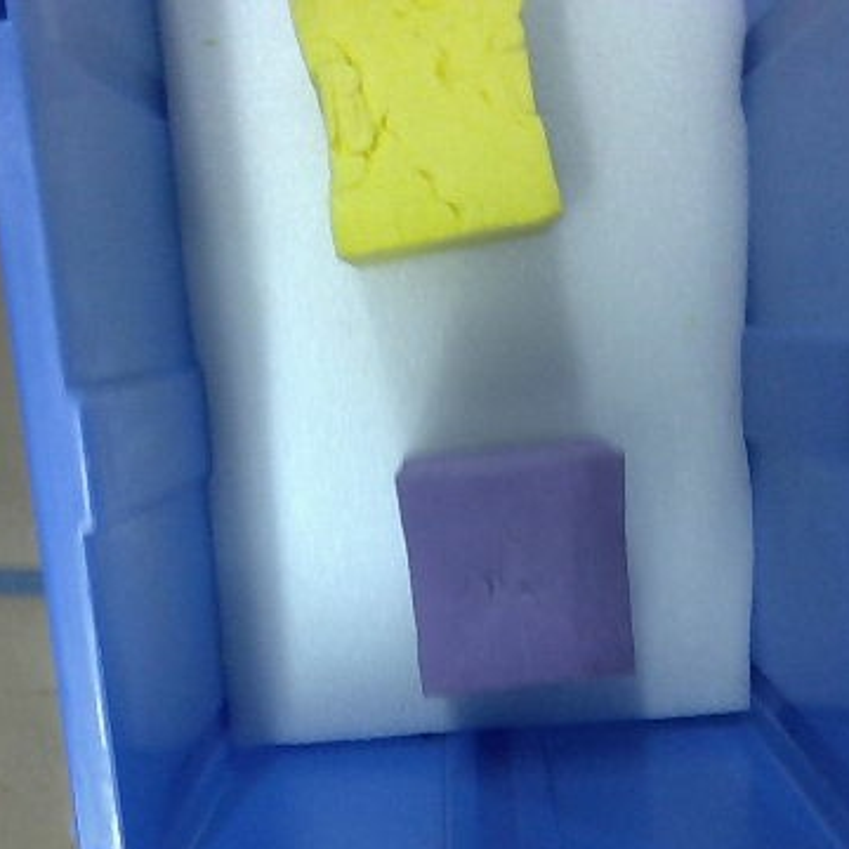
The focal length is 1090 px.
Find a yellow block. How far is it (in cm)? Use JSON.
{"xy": [425, 116], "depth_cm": 27.3}
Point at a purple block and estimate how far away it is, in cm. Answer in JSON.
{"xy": [520, 567], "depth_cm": 29.3}
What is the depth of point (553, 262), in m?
0.333
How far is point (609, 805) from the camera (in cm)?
31.4
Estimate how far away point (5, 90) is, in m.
0.231
